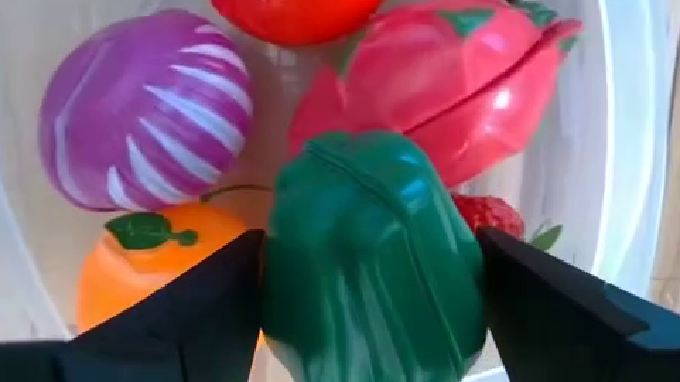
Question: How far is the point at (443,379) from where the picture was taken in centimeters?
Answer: About 8.5 cm

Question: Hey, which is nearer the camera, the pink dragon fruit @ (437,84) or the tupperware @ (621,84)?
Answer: The pink dragon fruit

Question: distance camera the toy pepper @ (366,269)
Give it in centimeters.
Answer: About 8.3 cm

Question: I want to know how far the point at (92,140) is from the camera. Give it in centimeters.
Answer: About 10.5 cm

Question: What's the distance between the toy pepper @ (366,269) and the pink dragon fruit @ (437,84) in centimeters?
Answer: About 4.9 cm

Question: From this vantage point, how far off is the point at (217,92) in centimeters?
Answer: About 11.2 cm

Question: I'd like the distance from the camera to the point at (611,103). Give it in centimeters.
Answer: About 14.9 cm

